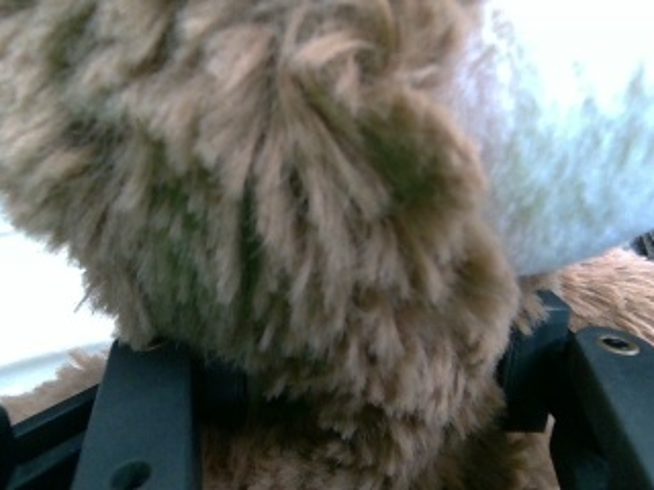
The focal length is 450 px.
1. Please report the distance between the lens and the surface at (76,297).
Seen from the camera, the surface at (76,297) lies at a depth of 31 cm.
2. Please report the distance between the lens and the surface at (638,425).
Seen from the camera, the surface at (638,425) lies at a depth of 6 cm.
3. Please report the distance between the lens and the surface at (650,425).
Seen from the camera, the surface at (650,425) lies at a depth of 6 cm.
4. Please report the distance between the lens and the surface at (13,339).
Seen from the camera, the surface at (13,339) lies at a depth of 28 cm.
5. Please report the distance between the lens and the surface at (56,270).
Seen from the camera, the surface at (56,270) lies at a depth of 33 cm.
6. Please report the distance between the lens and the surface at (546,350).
Seen from the camera, the surface at (546,350) lies at a depth of 8 cm.
